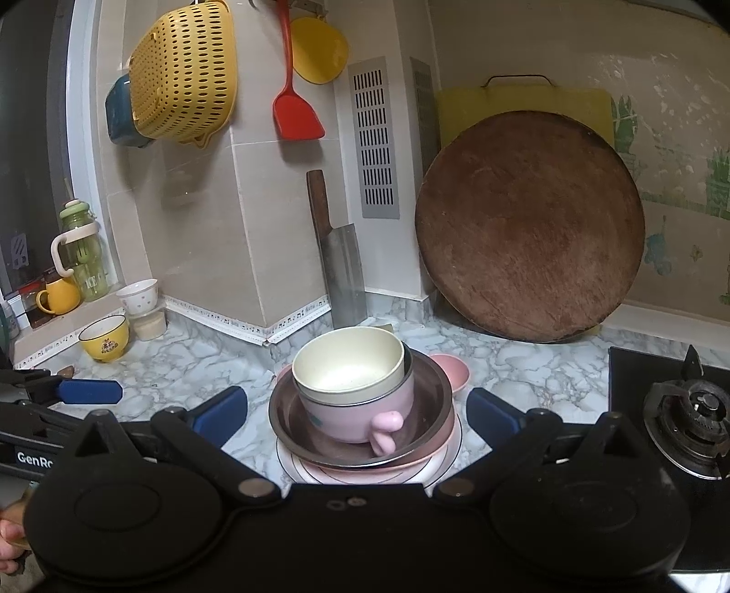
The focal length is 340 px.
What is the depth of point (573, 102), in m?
0.40
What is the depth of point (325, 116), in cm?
53.8
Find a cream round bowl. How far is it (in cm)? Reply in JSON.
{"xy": [348, 365], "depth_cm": 38.0}
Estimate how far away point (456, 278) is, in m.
0.56
